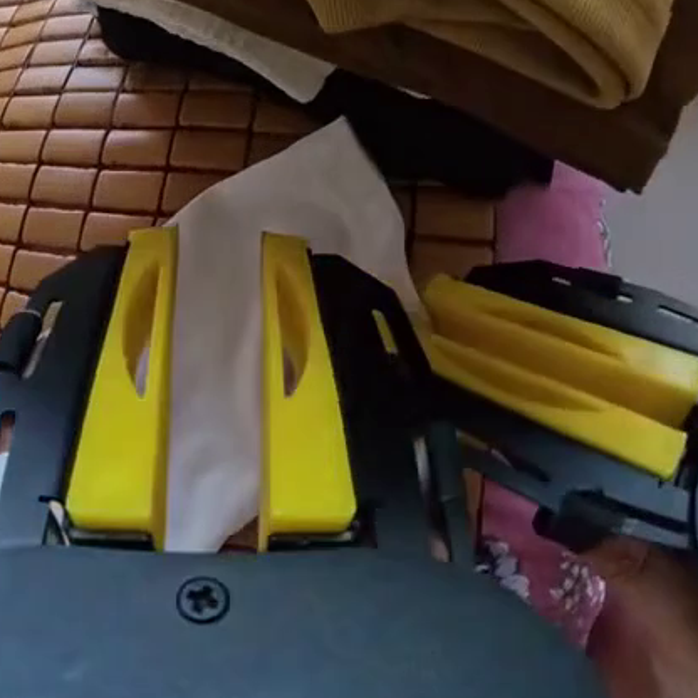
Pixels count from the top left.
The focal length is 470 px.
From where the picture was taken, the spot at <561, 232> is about 9.4 in away.
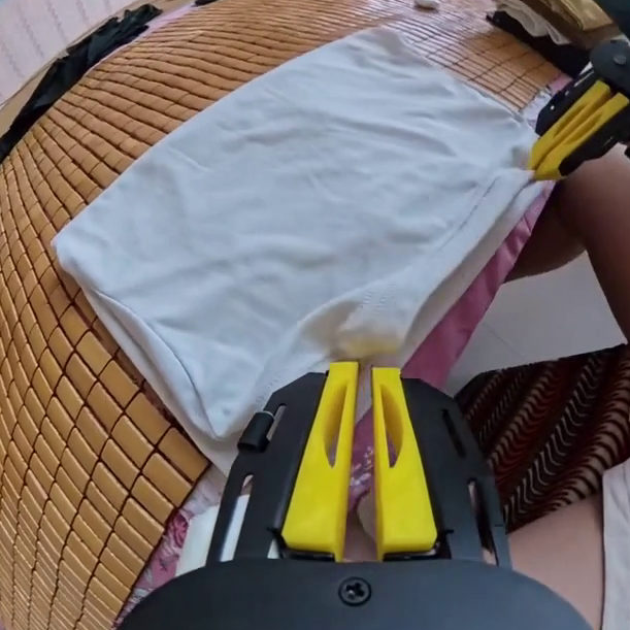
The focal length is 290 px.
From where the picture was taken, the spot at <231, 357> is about 8.9 in away.
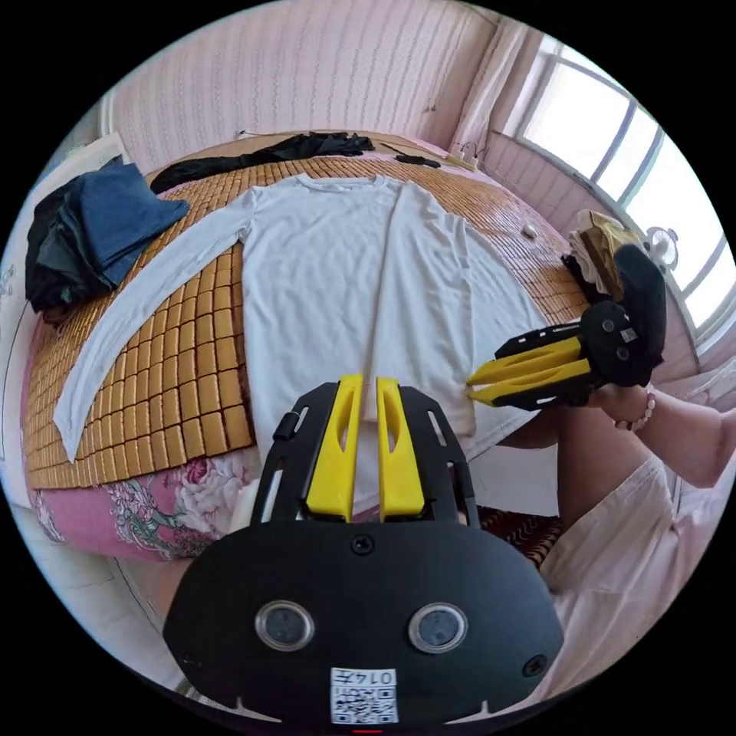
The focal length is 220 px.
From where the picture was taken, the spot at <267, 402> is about 8.6 in away.
